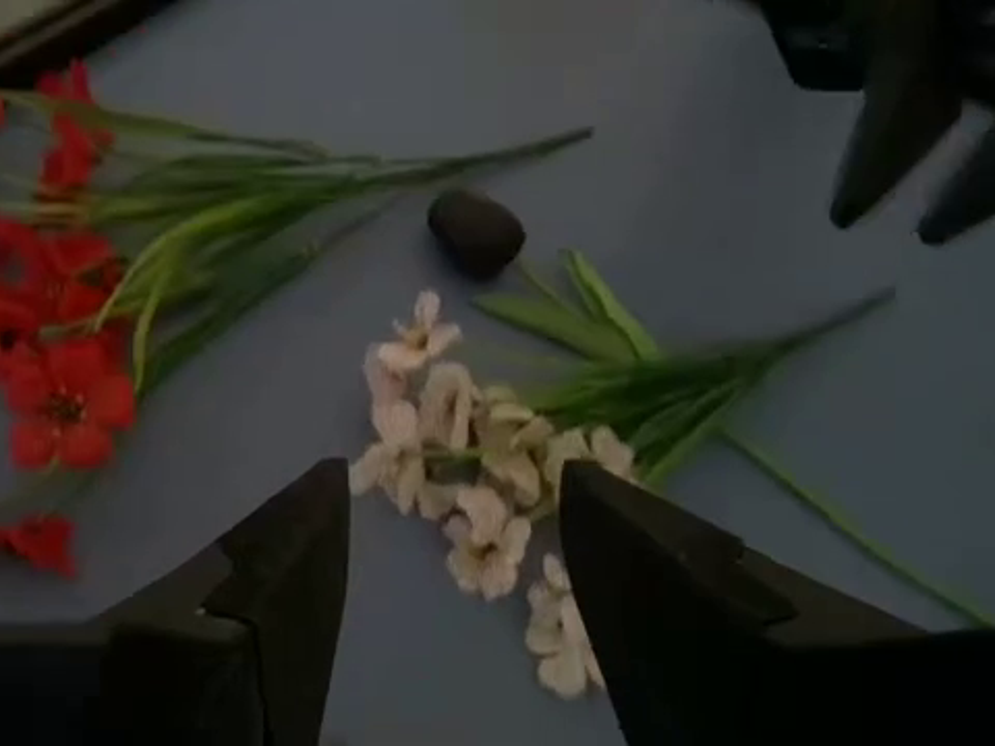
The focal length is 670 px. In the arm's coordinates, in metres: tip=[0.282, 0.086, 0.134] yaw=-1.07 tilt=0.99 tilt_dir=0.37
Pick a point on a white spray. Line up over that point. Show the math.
White spray: at (484, 481)
Where the gripper would land: (353, 681)
Offset right in the picture: about 0.043 m
Offset up in the picture: about 0.066 m
Picture right, in the arm's axes = (cos(yaw), sin(yaw)) = (cos(-1.07), sin(-1.07)) = (0.480, -0.877)
Picture up, in the arm's axes = (-sin(yaw), cos(yaw)) = (0.877, 0.480)
Move = offset right * picture right + offset up * picture up = 0.043 * (0.480, -0.877) + 0.066 * (0.877, 0.480) = (0.079, -0.006) m
Target = tip + move = (0.282, 0.086) + (0.079, -0.006) = (0.361, 0.080) m
Length of the move = sqrt(0.079^2 + (-0.006)^2) = 0.079 m
Lined up before moving (within 0.02 m)? 0.079 >= 0.02, so no
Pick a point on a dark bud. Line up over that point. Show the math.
Dark bud: at (475, 228)
Where the gripper would land: (353, 681)
Offset right in the picture: about 0.044 m
Offset up in the picture: about 0.188 m
Picture right, in the arm's axes = (cos(yaw), sin(yaw)) = (cos(-1.07), sin(-1.07)) = (0.480, -0.877)
Picture up, in the arm's axes = (-sin(yaw), cos(yaw)) = (0.877, 0.480)
Move = offset right * picture right + offset up * picture up = 0.044 * (0.480, -0.877) + 0.188 * (0.877, 0.480) = (0.186, 0.052) m
Target = tip + move = (0.282, 0.086) + (0.186, 0.052) = (0.468, 0.138) m
Length of the move = sqrt(0.186^2 + 0.052^2) = 0.193 m
Lined up before moving (within 0.02 m)? 0.193 >= 0.02, so no
